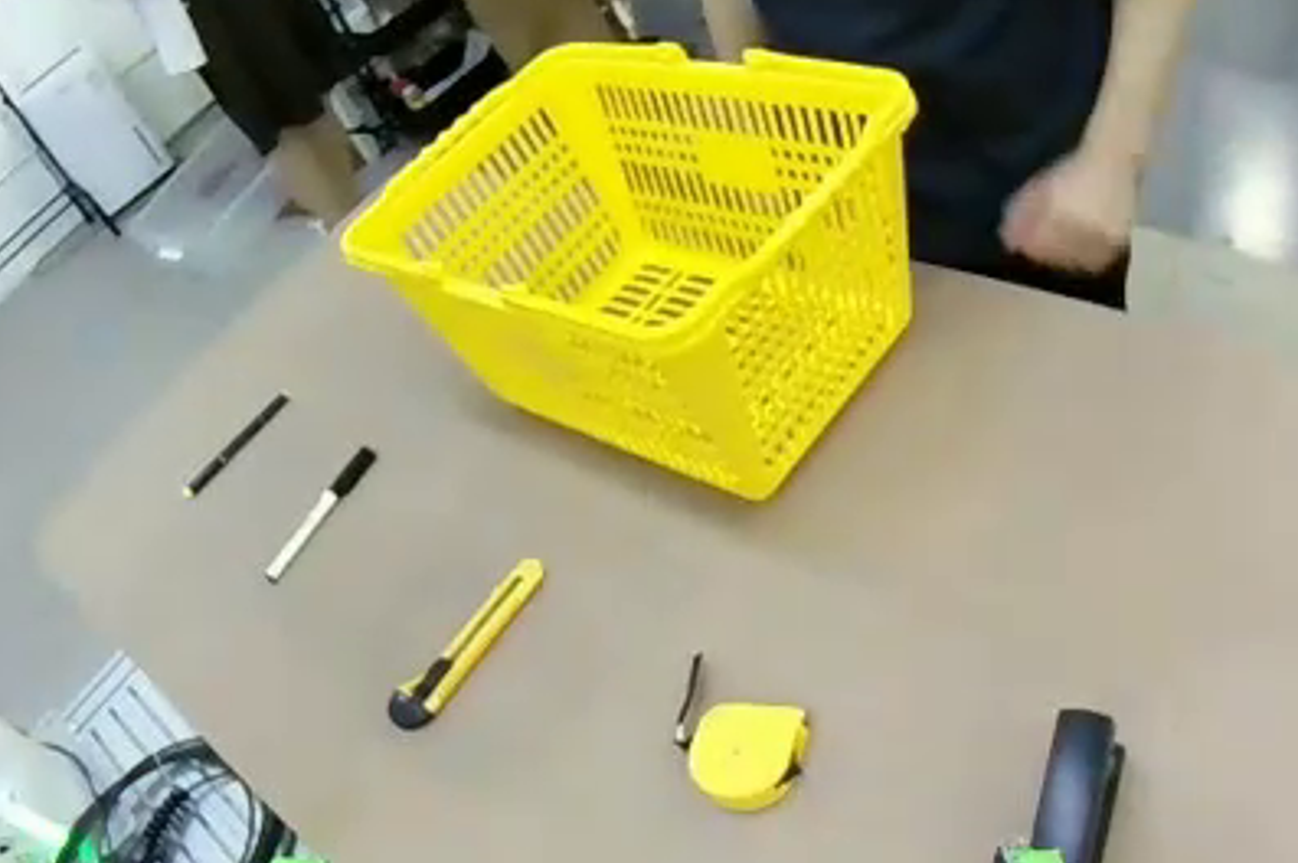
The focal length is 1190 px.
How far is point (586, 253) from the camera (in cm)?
96.1
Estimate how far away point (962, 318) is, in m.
0.809
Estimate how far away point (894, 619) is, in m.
0.678
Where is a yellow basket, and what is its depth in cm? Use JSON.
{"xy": [652, 236], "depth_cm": 96.9}
